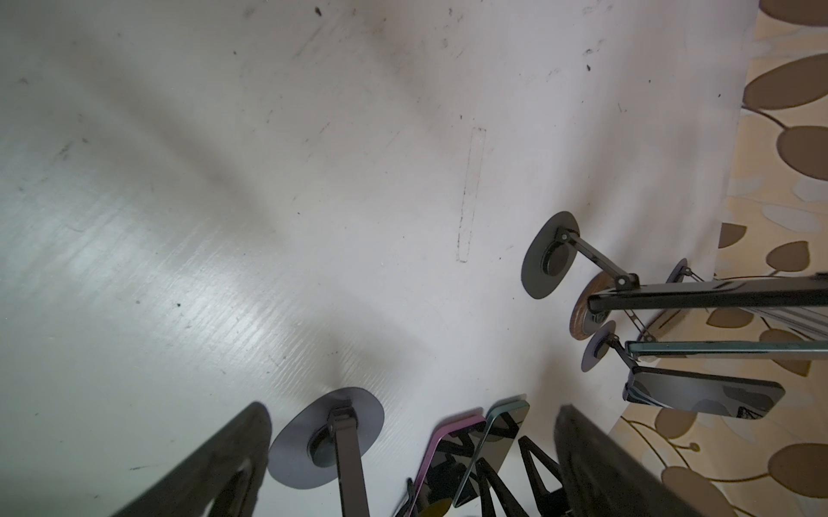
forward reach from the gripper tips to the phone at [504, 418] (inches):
6.2
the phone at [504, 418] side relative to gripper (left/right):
right
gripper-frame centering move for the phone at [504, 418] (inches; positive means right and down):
(4.2, 8.7)
